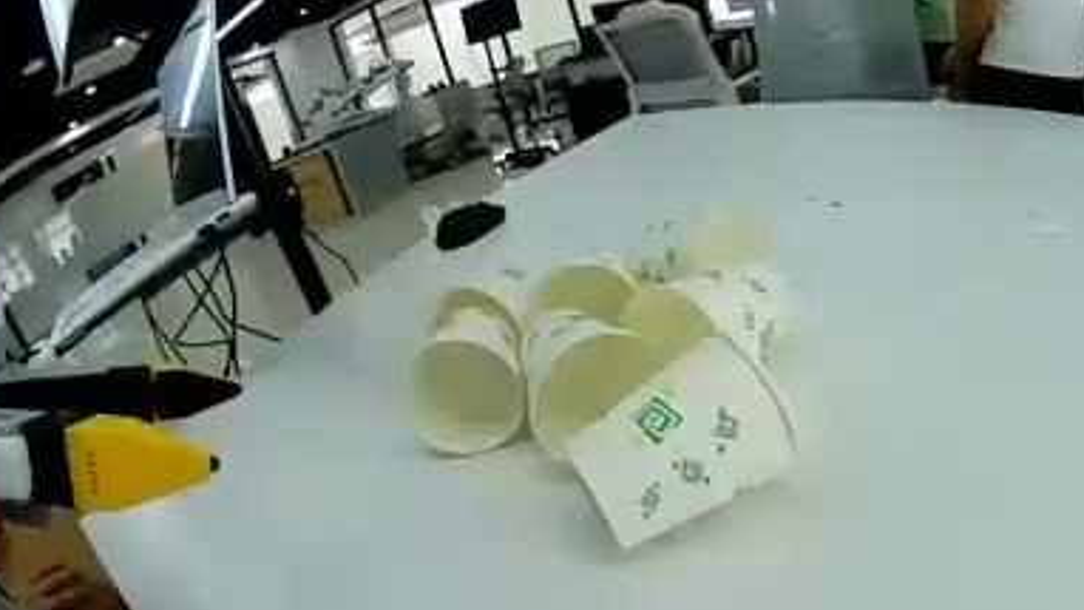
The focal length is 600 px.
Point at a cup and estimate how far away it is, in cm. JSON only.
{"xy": [699, 435], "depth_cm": 22.5}
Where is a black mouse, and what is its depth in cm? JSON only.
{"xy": [472, 222], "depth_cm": 70.0}
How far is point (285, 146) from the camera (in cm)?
508.7
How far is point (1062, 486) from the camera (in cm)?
19.8
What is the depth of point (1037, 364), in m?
0.264
